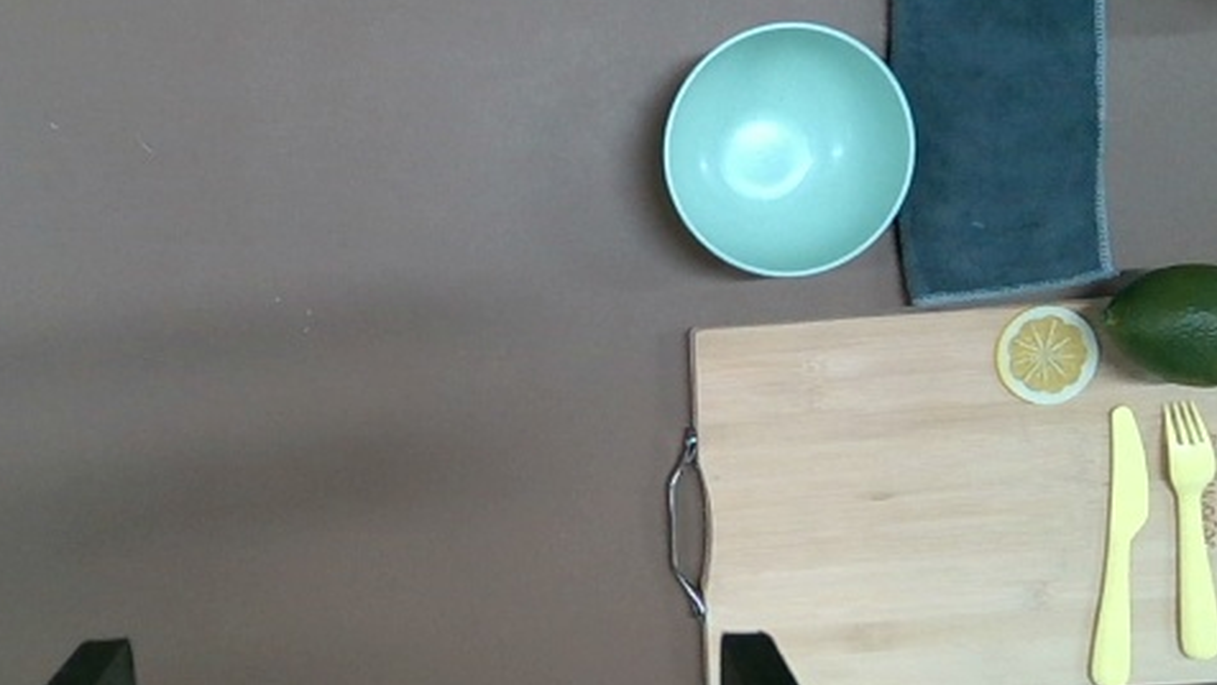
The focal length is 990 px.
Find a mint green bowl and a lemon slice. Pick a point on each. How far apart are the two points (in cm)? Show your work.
Mint green bowl: pixel (788, 152), depth ≈ 56.1 cm
Lemon slice: pixel (1044, 348), depth ≈ 57.0 cm
Offset across the image ≈ 18.9 cm
Depth offset = 57.0 - 56.1 = 0.9 cm
Straight-line distance = √(offset across the image² + depth offset²) = √(18.9² + 0.9²) = 18.9 cm
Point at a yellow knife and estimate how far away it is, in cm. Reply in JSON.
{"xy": [1131, 471], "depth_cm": 57.9}
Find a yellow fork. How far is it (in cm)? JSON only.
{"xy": [1192, 463], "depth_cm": 57.5}
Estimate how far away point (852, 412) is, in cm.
57.7
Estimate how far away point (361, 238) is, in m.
0.58
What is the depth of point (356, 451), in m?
0.59
